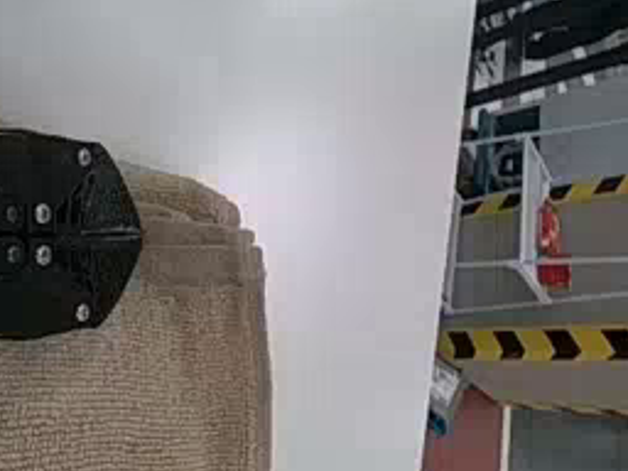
Tell me how far into the scene the towel near 94,418 sits, measured from the camera. Give it in m.
The towel near 94,418 appears at a camera distance of 0.19 m.
Nearer to camera: point 312,268, or point 567,175?
Between point 312,268 and point 567,175, the one closer to the camera is point 312,268.
Camera distance of point 624,425? Give it in m.
Measured from the camera, point 624,425 is 5.31 m away.
Now find how far the towel near 94,418 is from point 624,425. Give it in m.
A straight line from point 624,425 to the towel near 94,418 would be 6.30 m long.
What distance separates point 582,116 from the camera? Give it in m.
The distance from the camera to point 582,116 is 2.30 m.
please estimate depth for point 234,104
Give it in m.
The estimated depth of point 234,104 from the camera is 0.28 m.
Distance, point 506,450 to point 567,175? Give it in m.
Going straight from point 506,450 to point 567,175 covers 1.45 m.
